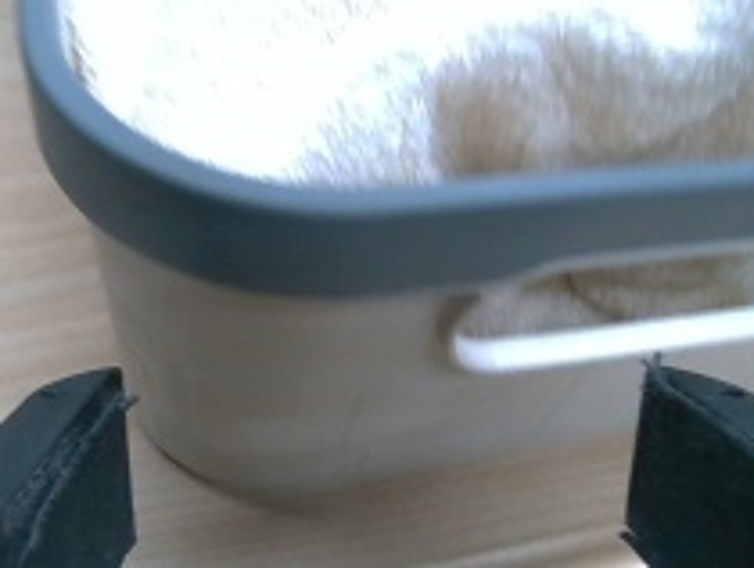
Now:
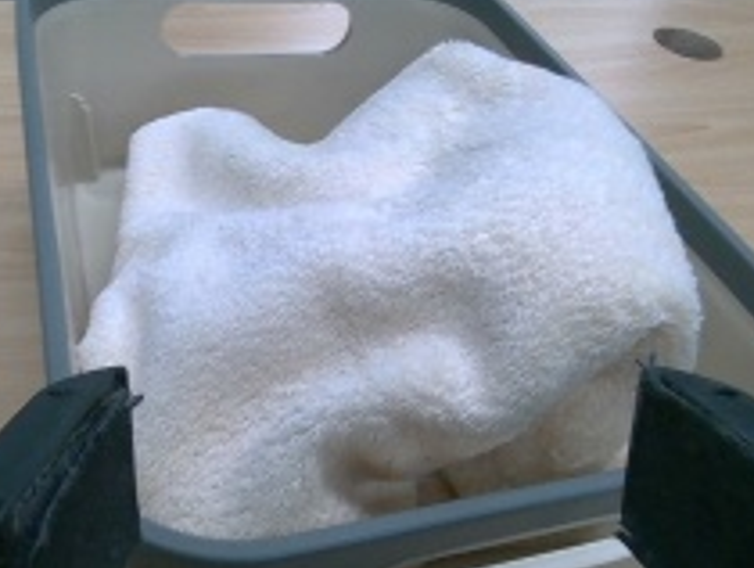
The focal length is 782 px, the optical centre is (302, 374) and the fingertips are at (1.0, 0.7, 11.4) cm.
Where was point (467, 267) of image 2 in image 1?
out of view
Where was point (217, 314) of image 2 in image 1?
out of view
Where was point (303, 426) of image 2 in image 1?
[412, 50]
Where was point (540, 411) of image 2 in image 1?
out of view
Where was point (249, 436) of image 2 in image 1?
[330, 65]
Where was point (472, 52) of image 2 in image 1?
out of view
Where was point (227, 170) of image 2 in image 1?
out of view
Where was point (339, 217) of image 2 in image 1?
out of view
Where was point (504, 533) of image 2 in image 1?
[683, 238]
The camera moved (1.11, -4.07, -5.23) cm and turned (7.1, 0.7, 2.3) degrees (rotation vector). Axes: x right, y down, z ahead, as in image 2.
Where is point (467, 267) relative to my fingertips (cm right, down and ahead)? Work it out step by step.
Same point in image 1: out of view, so can't triangulate
Depth by eye ≈ 16.4 cm
Right of the camera = (x − centre x) × depth ÷ focal length = (467 − 302) × 16.4 ÷ 782 = 3.5 cm
Down from the camera = (y − centre y) × depth ÷ focal length = (267 − 374) × 16.4 ÷ 782 = -2.2 cm
Offset = (right, down, depth) − fingertips = (3.5, -2.2, 16.4) − (1.0, 0.7, 11.4) = (2.5, -2.9, 5.0) cm
Would the fingertips close on that exact spot? no
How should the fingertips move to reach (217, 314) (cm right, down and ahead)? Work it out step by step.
Same point in image 1: out of view, so can't triangulate
Depth by eye ≈ 17.6 cm
Right of the camera = (x − centre x) × depth ÷ focal length = (217 − 302) × 17.6 ÷ 782 = -1.9 cm
Down from the camera = (y − centre y) × depth ÷ focal length = (314 − 374) × 17.6 ÷ 782 = -1.4 cm
Offset = (right, down, depth) − fingertips = (-1.9, -1.4, 17.6) − (1.0, 0.7, 11.4) = (-2.9, -2.1, 6.2) cm
Would the fingertips close on that exact spot? no
